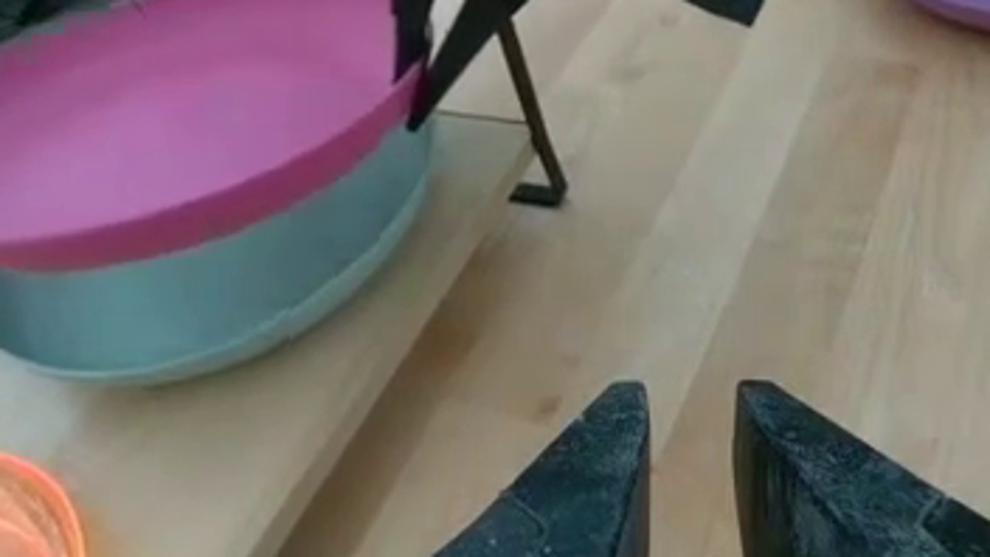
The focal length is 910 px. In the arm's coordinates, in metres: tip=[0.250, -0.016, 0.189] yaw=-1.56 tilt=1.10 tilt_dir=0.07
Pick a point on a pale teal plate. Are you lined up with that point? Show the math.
Pale teal plate: at (201, 299)
Where the gripper would land if lowered straight down: below the image
Offset right in the image ≈ -0.193 m
Offset up in the image ≈ 0.177 m
Image right, in the arm's axes = (cos(yaw), sin(yaw)) = (cos(-1.56), sin(-1.56)) = (0.011, -1.000)
Image up, in the arm's axes = (-sin(yaw), cos(yaw)) = (1.000, 0.011)
Move = offset right × image right + offset up × image up = -0.193 × (0.011, -1.000) + 0.177 × (1.000, 0.011) = (0.175, 0.195) m
Goal = tip + move = (0.250, -0.016) + (0.175, 0.195) = (0.425, 0.179) m
Length of the move = √(0.175² + 0.195²) = 0.262 m
Lined up (within 0.02 m)? 0.262 ≥ 0.02, so no
